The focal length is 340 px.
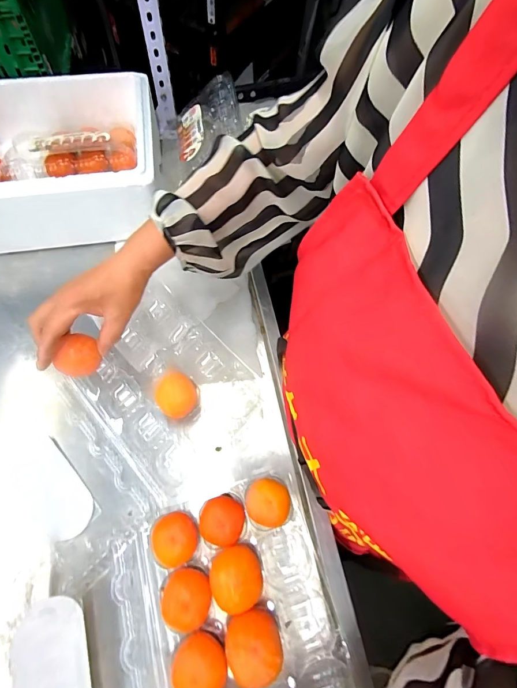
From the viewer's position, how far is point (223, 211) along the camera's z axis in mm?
370

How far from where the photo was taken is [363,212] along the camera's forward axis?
23.1 centimetres

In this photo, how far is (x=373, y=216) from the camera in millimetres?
225

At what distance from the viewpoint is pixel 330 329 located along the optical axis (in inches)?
10.11

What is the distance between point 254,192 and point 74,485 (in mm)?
425

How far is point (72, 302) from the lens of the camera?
0.338m

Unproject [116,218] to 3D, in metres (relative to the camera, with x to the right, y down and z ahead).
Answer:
(-0.240, -0.215, 0.537)

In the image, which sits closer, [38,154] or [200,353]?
[200,353]

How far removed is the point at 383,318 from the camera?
21.5 centimetres

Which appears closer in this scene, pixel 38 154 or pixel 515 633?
pixel 515 633

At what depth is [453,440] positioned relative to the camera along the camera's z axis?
0.194m

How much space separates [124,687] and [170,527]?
0.153 metres

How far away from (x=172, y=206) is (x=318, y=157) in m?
0.167

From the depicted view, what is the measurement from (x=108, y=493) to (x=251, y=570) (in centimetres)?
19.7

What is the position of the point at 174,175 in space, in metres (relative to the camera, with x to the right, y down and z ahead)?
(-0.173, -0.349, 0.653)

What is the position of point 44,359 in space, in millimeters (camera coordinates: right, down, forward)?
(-226, 14, 343)

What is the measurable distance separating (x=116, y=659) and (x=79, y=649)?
53 millimetres

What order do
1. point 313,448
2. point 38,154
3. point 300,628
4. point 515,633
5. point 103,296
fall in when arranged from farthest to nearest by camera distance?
point 38,154 > point 300,628 > point 103,296 > point 313,448 > point 515,633

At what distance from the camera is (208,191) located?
36.6 cm

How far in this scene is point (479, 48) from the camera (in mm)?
152

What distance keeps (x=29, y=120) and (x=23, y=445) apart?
0.615 meters

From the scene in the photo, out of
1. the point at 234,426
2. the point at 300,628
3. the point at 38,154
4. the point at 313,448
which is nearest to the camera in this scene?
the point at 313,448

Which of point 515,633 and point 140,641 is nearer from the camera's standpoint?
point 515,633
